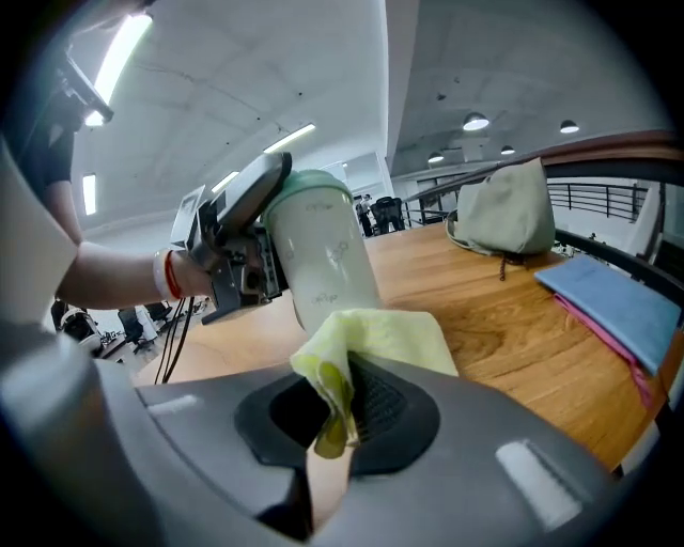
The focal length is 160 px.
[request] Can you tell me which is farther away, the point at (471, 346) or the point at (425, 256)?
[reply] the point at (425, 256)
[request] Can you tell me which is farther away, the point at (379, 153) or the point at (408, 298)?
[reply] the point at (379, 153)
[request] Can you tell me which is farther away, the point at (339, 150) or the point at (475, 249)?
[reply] the point at (339, 150)
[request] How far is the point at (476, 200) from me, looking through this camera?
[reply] 29.6 centimeters
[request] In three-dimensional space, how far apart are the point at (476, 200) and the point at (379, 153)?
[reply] 406.9 centimeters
